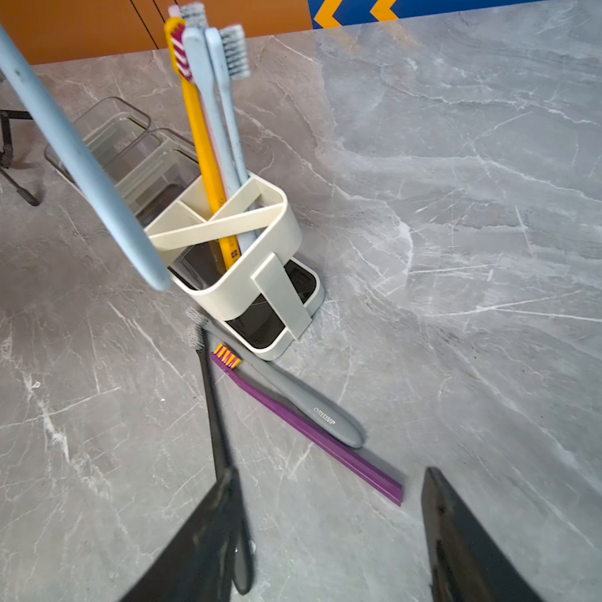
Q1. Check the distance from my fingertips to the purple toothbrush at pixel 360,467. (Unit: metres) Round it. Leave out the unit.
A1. 0.14

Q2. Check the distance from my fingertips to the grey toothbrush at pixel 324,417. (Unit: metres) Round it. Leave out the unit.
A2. 0.16

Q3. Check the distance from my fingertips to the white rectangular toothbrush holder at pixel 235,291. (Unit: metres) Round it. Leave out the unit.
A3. 0.13

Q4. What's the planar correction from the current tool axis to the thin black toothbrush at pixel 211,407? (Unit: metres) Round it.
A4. 0.10 left, then 0.11 down

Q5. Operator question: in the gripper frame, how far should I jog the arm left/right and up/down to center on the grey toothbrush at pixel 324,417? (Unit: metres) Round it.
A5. 0.01 left, then 0.10 down

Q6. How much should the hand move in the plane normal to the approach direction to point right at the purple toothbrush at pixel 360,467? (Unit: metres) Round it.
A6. 0.02 right, then 0.11 down

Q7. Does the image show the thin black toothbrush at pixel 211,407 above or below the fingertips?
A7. above

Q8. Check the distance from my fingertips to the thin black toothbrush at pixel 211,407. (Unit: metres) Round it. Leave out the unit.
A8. 0.20

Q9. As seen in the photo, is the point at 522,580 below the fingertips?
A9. yes

